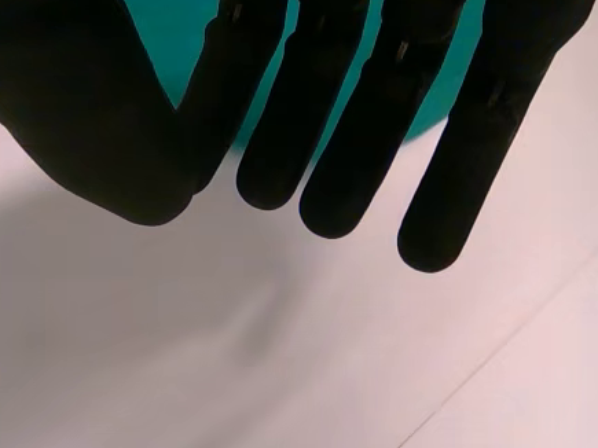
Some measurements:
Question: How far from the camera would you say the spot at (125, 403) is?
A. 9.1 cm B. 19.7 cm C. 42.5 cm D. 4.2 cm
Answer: B

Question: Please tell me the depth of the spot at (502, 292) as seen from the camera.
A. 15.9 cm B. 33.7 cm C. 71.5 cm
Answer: B

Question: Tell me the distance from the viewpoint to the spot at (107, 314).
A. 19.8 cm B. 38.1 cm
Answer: A

